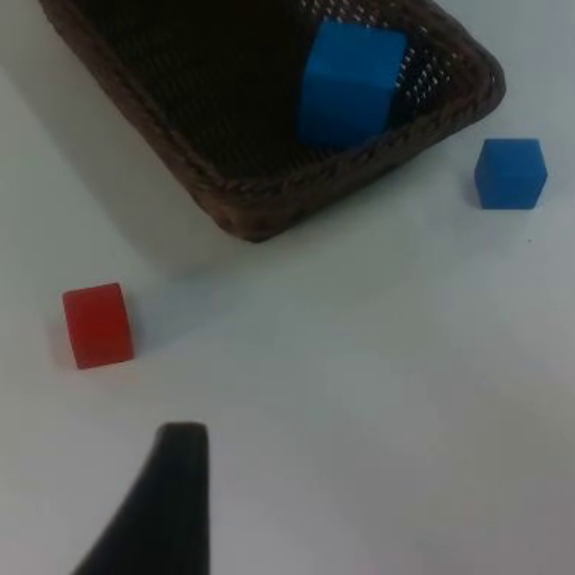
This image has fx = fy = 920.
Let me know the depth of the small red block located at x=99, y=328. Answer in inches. It's roughly 17.1 inches from the lens.
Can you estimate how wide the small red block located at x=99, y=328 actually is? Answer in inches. The small red block located at x=99, y=328: about 1.1 inches.
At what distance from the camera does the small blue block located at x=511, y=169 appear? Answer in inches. The depth is 19.7 inches.
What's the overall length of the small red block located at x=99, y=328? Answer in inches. Best guess, 1.5 inches.
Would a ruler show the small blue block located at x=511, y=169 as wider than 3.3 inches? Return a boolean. False
